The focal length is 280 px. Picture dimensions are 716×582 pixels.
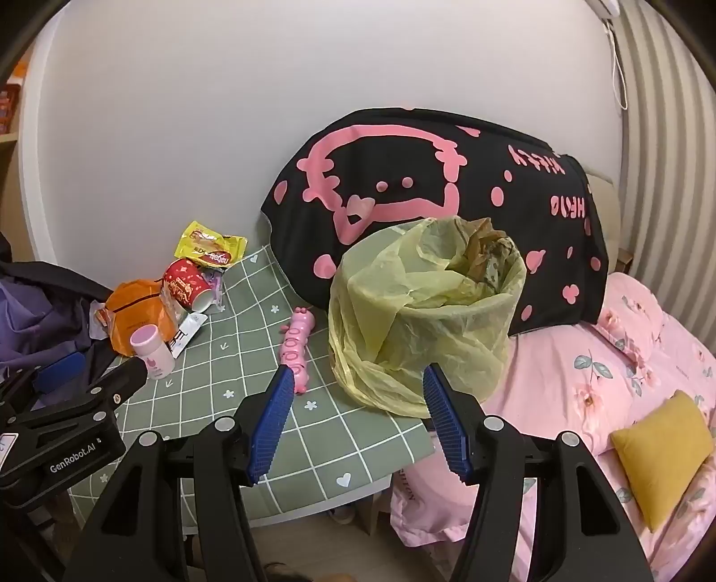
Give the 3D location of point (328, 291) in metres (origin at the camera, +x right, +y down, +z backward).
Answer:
(-0.043, -0.013, -0.395)

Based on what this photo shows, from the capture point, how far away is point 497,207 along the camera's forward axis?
495mm

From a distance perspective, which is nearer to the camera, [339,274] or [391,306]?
[391,306]

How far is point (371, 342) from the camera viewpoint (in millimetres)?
287

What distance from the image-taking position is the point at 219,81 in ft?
1.07

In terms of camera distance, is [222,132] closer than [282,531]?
Yes

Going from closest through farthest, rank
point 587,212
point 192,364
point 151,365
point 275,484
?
point 275,484, point 151,365, point 192,364, point 587,212

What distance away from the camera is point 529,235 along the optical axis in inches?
22.03

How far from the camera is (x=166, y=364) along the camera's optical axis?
1.056ft

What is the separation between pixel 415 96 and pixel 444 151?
17.5 cm

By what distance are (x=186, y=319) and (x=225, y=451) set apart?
0.39m

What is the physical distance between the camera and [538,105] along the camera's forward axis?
58.5 centimetres

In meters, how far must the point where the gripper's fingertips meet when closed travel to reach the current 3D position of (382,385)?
0.16

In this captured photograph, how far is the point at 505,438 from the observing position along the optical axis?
63 mm

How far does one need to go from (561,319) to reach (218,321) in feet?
2.96

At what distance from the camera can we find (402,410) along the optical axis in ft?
0.89

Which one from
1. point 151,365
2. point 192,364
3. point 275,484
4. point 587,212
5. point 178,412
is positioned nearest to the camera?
point 275,484

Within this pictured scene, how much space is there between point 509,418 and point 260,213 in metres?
0.58

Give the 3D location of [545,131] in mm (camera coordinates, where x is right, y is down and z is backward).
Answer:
(636, -572, -644)

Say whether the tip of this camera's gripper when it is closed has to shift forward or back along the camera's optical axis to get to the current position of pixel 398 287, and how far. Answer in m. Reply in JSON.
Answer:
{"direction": "forward", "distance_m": 0.127}

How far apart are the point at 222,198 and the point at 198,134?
0.13 m

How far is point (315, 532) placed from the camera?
0.71 metres

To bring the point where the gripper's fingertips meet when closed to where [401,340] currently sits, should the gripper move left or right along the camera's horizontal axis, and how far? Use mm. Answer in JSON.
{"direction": "right", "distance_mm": 40}

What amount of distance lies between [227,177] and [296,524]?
1.07m

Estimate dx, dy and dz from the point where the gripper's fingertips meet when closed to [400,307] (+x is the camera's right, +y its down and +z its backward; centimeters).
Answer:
(3.6, -3.0, -11.4)

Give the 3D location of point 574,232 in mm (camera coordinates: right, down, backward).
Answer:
(682, -215, -653)
